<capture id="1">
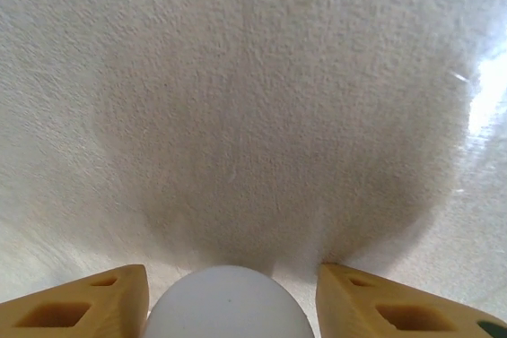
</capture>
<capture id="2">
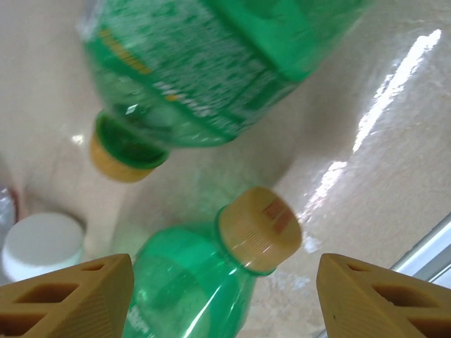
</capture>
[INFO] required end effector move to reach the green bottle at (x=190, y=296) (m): left 0.01; down 0.02; forward 0.01
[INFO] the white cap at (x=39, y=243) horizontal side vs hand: left
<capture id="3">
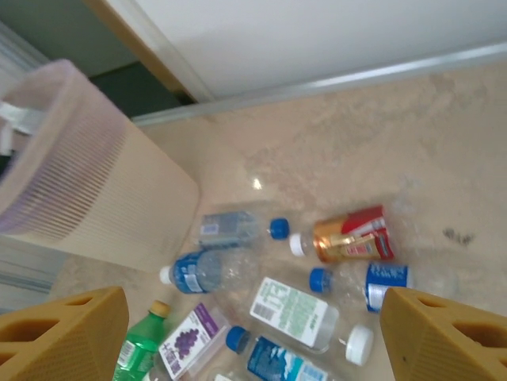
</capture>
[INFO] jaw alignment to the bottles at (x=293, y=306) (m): right 0.05; down 0.23
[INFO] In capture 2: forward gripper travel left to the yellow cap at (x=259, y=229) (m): 0.01
